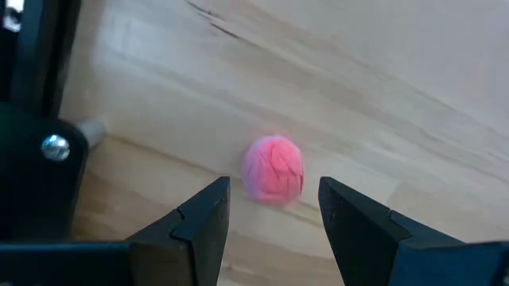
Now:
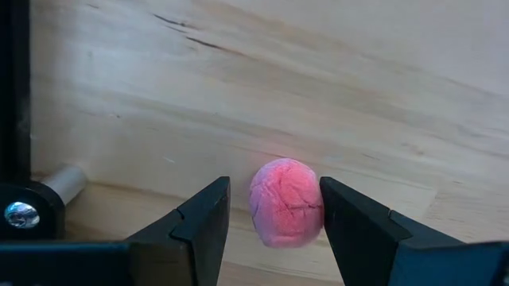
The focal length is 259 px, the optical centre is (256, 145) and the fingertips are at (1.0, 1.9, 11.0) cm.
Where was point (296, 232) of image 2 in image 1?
[279, 192]
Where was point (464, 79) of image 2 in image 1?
[427, 90]
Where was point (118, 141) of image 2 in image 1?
[138, 103]
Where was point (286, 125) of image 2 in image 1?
[281, 108]
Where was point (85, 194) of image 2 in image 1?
[102, 145]
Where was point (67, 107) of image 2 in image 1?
[100, 68]
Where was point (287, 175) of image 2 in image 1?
[278, 147]
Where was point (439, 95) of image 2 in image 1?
[407, 101]
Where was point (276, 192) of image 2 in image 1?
[267, 159]
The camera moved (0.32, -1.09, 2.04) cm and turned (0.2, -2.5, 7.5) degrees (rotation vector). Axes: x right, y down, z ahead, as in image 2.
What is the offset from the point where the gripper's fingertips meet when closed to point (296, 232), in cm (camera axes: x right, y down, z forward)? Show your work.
In image 1: (279, 192)
Lens distortion: small
Without the rotation = (279, 192) rotated by (-0.2, 2.5, -7.5) degrees = (296, 189)
Parallax in y = 189 - 232 = -43 px
Pixels from centre = 189 - 145 = 44 px
Depth = (focal length * move down - pixels from centre * move ahead) / parallax = (259 * (-1.09) - 44 * 2.04) / (-43) = (-282.31 - 89.76) / (-43) = -372.07 / (-43) = 8.7 cm
Right of the camera = (x - centre x) * depth / focal length = (296 - 256) * 8.7 / 259 = 1.3 cm
Down from the camera = (y - centre y) * depth / focal length = (232 - 145) * 8.7 / 259 = 2.9 cm
From the fingertips = (right, down, depth) - fingertips = (1.3, 2.9, 8.7) - (1.0, 1.9, 11.0) = (0.3, 1.0, -2.3) cm
Between the fingers? maybe
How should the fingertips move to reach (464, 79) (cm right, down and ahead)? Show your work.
In image 1: (427, 90)
Lens distortion: small
Without the rotation = (427, 90) rotated by (-0.2, 2.5, -7.5) degrees = (435, 66)
Parallax in x = 435 - 464 = -29 px
Pixels from centre = 435 - 256 = 179 px
Depth = (focal length * move right - pixels from centre * move ahead) / parallax = (259 * 0.32 - 179 * 2.04) / (-29) = (82.88 - 365.16) / (-29) = -282.28 / (-29) = 9.7 cm
Right of the camera = (x - centre x) * depth / focal length = (464 - 256) * 9.7 / 259 = 7.8 cm
Down from the camera = (y - centre y) * depth / focal length = (79 - 145) * 9.7 / 259 = -2.5 cm
From the fingertips = (right, down, depth) - fingertips = (7.8, -2.5, 9.7) - (1.0, 1.9, 11.0) = (6.8, -4.4, -1.3) cm
Between the fingers? no
